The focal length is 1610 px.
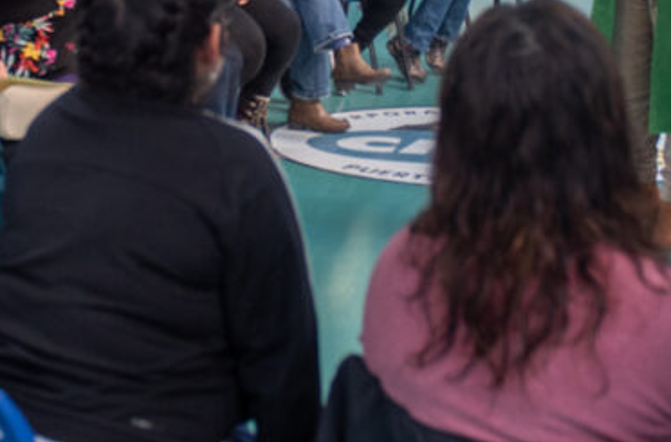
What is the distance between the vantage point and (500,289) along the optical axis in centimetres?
156

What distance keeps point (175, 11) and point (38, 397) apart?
0.49 meters

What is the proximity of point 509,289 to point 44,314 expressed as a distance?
1.89ft

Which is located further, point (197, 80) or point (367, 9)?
point (367, 9)

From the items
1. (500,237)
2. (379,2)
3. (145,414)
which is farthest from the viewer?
(379,2)

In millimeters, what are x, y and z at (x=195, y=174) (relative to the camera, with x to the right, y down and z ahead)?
(-159, -53, 1824)

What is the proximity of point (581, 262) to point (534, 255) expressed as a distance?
0.04 meters

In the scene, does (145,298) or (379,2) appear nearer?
(145,298)

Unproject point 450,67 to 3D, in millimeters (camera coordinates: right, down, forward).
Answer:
(114, -154, 1623)

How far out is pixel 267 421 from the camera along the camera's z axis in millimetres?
1919

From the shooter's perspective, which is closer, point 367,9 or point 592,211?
point 592,211

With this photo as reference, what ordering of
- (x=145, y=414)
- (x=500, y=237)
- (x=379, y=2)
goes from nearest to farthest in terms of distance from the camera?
(x=500, y=237) → (x=145, y=414) → (x=379, y=2)

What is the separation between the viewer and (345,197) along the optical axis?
202 inches

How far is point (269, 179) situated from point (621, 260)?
0.47 metres

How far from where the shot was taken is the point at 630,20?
439 centimetres

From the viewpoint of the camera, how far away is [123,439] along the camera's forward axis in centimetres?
183

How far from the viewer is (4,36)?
4317 mm

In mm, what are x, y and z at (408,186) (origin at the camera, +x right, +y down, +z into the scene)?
(237, -112, 5267)

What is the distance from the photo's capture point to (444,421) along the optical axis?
158 cm

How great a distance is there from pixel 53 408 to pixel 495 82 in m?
0.65

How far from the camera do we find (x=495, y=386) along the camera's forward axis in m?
1.56

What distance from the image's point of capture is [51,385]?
1846 mm

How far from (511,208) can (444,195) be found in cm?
7
